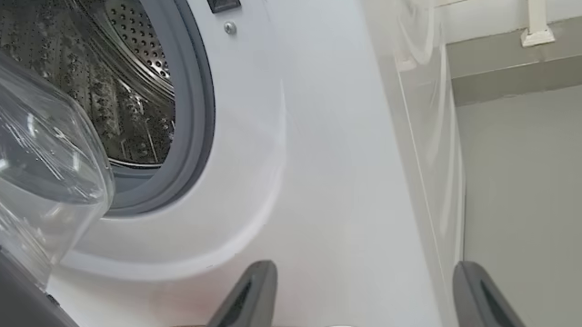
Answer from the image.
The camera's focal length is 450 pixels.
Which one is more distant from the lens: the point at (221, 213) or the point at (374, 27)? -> The point at (221, 213)
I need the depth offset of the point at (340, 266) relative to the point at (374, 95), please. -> Roughly 104 millimeters
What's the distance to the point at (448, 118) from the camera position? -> Roughly 607 millimeters
